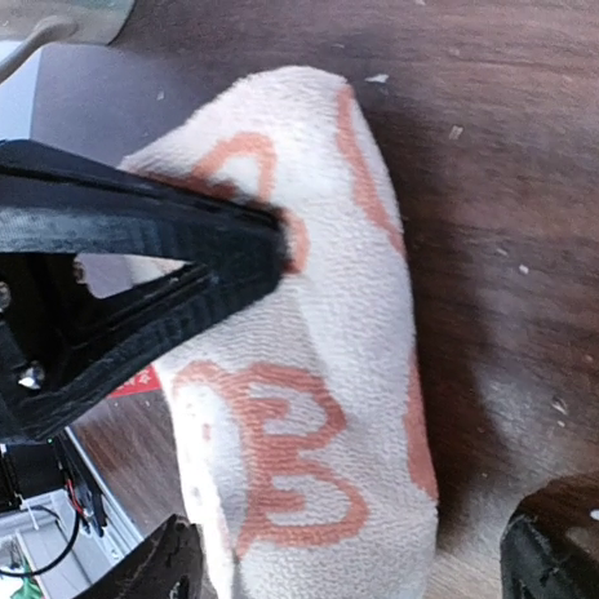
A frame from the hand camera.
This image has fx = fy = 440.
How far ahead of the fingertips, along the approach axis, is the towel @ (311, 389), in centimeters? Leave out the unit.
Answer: 1.5
